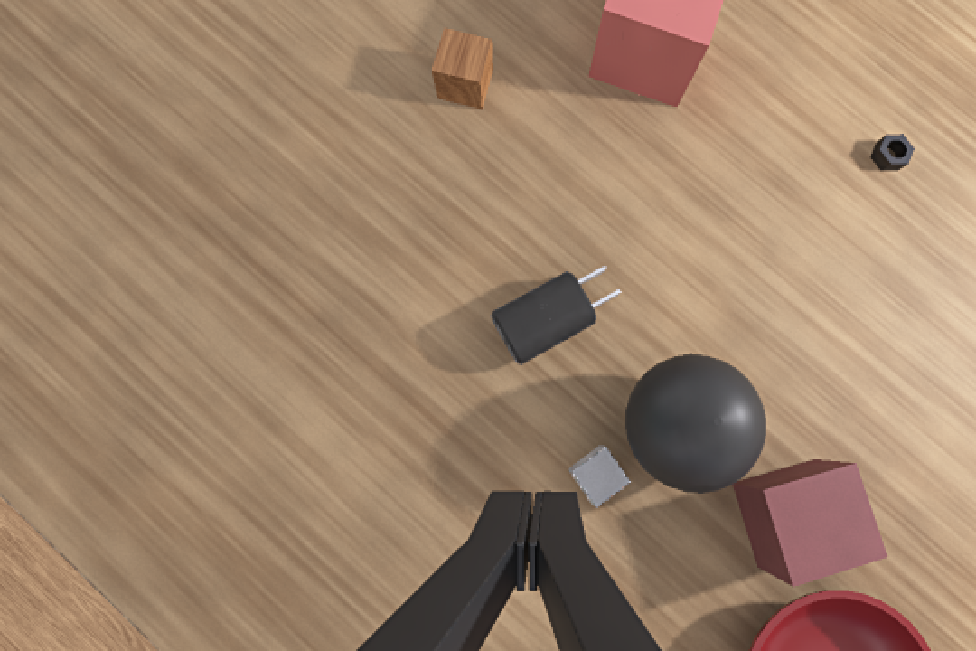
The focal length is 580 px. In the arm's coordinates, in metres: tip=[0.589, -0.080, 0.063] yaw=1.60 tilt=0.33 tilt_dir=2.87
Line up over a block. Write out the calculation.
Block: pixel (599, 476)
Going straight down, the gripper lands at: (524, 481)
Offset right in the image ~ 0.030 m
Offset up in the image ~ 0.003 m
Image right, in the arm's axes = (cos(yaw), sin(yaw)) = (cos(1.60), sin(1.60)) = (-0.029, 1.000)
Image up, in the arm's axes = (-sin(yaw), cos(yaw)) = (-1.000, -0.029)
Move = offset right * image right + offset up * image up = 0.030 * (-0.029, 1.000) + 0.003 * (-1.000, -0.029) = (-0.004, 0.030) m
Target = tip + move = (0.589, -0.080) + (-0.004, 0.030) = (0.585, -0.050) m
Length of the move = sqrt((-0.004)**2 + 0.030**2) = 0.030 m
Lined up before the move (within 0.02 m)? 0.030 >= 0.02, so no
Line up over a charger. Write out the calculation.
Charger: pixel (546, 315)
Going straight down, the gripper lands at: (524, 481)
Offset right in the image ~ 0.008 m
Offset up in the image ~ 0.072 m
Image right, in the arm's axes = (cos(yaw), sin(yaw)) = (cos(1.60), sin(1.60)) = (-0.029, 1.000)
Image up, in the arm's axes = (-sin(yaw), cos(yaw)) = (-1.000, -0.029)
Move = offset right * image right + offset up * image up = 0.008 * (-0.029, 1.000) + 0.072 * (-1.000, -0.029) = (-0.072, 0.006) m
Target = tip + move = (0.589, -0.080) + (-0.072, 0.006) = (0.517, -0.074) m
Length of the move = sqrt((-0.072)**2 + 0.006**2) = 0.072 m
Lined up before the move (within 0.02 m)? 0.072 >= 0.02, so no
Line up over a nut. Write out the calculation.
Nut: pixel (897, 147)
Going straight down, the gripper lands at: (524, 481)
Offset right in the image ~ 0.190 m
Offset up in the image ~ 0.167 m
Image right, in the arm's axes = (cos(yaw), sin(yaw)) = (cos(1.60), sin(1.60)) = (-0.029, 1.000)
Image up, in the arm's axes = (-sin(yaw), cos(yaw)) = (-1.000, -0.029)
Move = offset right * image right + offset up * image up = 0.190 * (-0.029, 1.000) + 0.167 * (-1.000, -0.029) = (-0.173, 0.185) m
Target = tip + move = (0.589, -0.080) + (-0.173, 0.185) = (0.416, 0.105) m
Length of the move = sqrt((-0.173)**2 + 0.185**2) = 0.253 m
Lined up before the move (within 0.02 m)? 0.253 >= 0.02, so no
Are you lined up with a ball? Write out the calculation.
Ball: pixel (694, 424)
Going straight down, the gripper lands at: (524, 481)
Offset right in the image ~ 0.061 m
Offset up in the image ~ 0.025 m
Image right, in the arm's axes = (cos(yaw), sin(yaw)) = (cos(1.60), sin(1.60)) = (-0.029, 1.000)
Image up, in the arm's axes = (-sin(yaw), cos(yaw)) = (-1.000, -0.029)
Move = offset right * image right + offset up * image up = 0.061 * (-0.029, 1.000) + 0.025 * (-1.000, -0.029) = (-0.027, 0.060) m
Target = tip + move = (0.589, -0.080) + (-0.027, 0.060) = (0.562, -0.020) m
Length of the move = sqrt((-0.027)**2 + 0.060**2) = 0.066 m
Lined up (within 0.02 m)? 0.066 >= 0.02, so no
